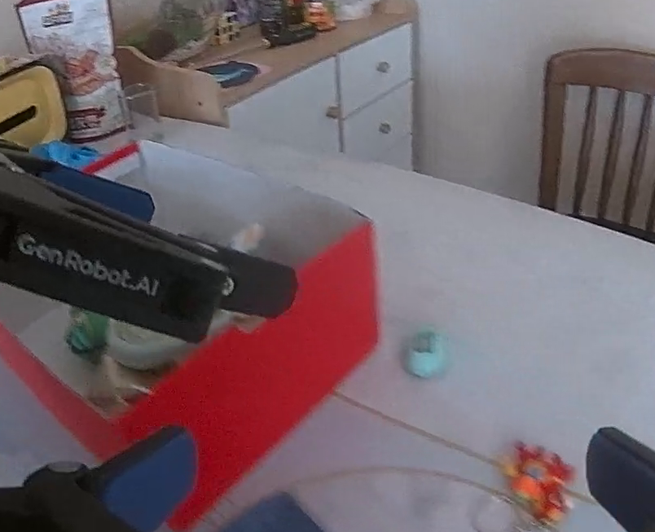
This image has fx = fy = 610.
The depth gap between the keychain at (535,477) and the farther point at (224,41) is 78.2cm.
The point at (338,453) appears at a camera distance of 37.5cm.
The range from the camera to the red box at (279,363) is 35.9cm.
